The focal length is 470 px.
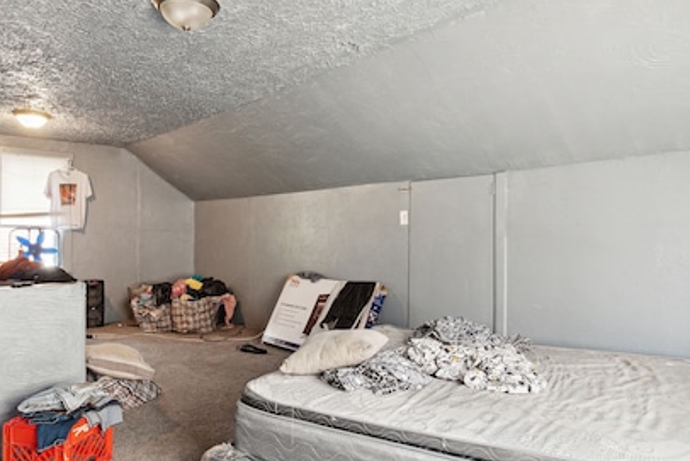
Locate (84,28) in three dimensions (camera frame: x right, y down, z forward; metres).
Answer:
(-1.38, -1.07, 2.48)

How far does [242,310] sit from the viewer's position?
5.80m

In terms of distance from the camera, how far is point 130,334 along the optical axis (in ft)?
17.0

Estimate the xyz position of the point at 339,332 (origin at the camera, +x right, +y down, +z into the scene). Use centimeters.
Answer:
(-3, 53, 240)

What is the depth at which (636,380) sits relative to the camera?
2.27 m

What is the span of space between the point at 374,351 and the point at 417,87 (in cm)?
186

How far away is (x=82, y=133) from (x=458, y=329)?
14.8ft

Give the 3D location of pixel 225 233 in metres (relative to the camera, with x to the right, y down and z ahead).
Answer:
(-1.56, 0.05, 6.07)

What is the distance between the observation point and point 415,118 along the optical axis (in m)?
3.55

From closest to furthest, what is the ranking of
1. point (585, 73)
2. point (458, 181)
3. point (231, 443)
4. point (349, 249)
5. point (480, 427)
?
point (480, 427) → point (231, 443) → point (585, 73) → point (458, 181) → point (349, 249)

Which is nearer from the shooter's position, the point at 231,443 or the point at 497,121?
the point at 231,443

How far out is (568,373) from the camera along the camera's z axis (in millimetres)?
2381

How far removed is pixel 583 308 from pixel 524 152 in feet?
3.92

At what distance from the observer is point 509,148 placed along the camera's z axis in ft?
11.6

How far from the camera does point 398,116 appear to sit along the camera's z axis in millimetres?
3587

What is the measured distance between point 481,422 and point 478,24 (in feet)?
6.58

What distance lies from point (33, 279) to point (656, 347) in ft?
14.3

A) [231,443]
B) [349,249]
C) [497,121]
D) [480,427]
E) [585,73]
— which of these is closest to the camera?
[480,427]

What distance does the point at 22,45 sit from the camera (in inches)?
106

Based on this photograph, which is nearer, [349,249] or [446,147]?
[446,147]

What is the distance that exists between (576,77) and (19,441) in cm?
342

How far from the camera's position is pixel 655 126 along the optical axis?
2.93m

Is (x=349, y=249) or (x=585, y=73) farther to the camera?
(x=349, y=249)
